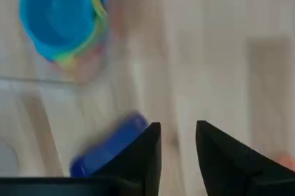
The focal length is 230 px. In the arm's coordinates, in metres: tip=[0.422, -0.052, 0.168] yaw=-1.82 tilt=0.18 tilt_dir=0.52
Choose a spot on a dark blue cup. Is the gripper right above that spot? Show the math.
Dark blue cup: pixel (108, 149)
Where the gripper would land: (183, 75)
Gap right in the picture ≈ -0.093 m
Gap up in the picture ≈ -0.095 m
Picture right, in the arm's axes = (cos(yaw), sin(yaw)) = (cos(-1.82), sin(-1.82)) = (-0.247, -0.969)
Picture up, in the arm's axes = (-sin(yaw), cos(yaw)) = (0.969, -0.247)
Move = gap right × picture right + gap up × picture up = -0.093 × (-0.247, -0.969) + (-0.095) × (0.969, -0.247) = (-0.069, 0.114) m
New position = tip + move = (0.422, -0.052) + (-0.069, 0.114) = (0.353, 0.062) m
Length of the move = √((-0.069)² + 0.114²) = 0.133 m
Lined up (within 0.02 m)? 0.133 ≥ 0.02, so no
